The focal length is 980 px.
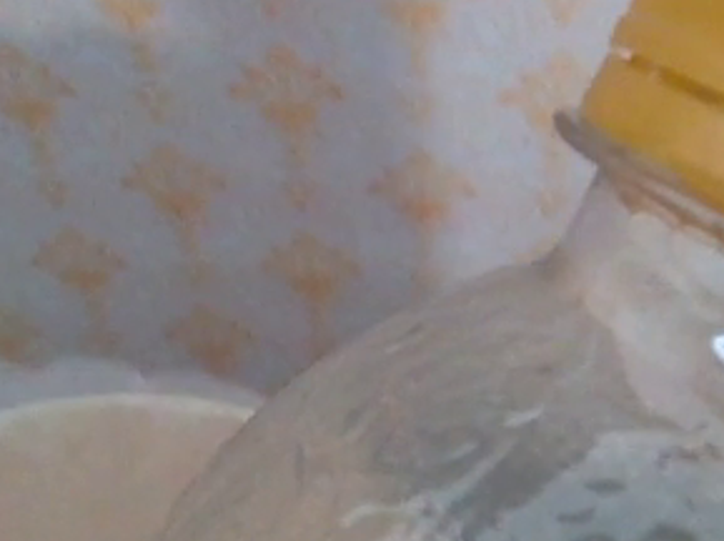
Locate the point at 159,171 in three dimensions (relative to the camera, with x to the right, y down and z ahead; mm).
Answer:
(-113, -56, 563)

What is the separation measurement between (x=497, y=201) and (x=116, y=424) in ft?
0.874

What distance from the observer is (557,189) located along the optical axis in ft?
1.751

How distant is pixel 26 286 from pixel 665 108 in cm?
62.2

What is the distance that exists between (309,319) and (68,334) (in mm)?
164

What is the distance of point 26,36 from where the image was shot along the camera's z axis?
0.514 m

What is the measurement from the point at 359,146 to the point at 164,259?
153 millimetres

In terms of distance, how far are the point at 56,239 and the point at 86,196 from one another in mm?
42

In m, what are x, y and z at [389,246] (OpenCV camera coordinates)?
(0.017, -0.014, 0.579)

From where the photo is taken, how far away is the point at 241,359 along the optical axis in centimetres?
66.2

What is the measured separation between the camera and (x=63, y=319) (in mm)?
658

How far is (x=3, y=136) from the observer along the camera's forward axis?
561 millimetres

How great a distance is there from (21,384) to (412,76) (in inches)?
9.67

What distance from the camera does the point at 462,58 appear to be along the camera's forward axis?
487 millimetres

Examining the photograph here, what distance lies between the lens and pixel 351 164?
542mm

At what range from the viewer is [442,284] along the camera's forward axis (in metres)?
0.595

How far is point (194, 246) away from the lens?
0.599m

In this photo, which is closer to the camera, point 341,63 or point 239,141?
point 341,63

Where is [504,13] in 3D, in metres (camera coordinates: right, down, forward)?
(0.069, -0.124, 0.466)

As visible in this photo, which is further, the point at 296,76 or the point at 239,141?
the point at 239,141
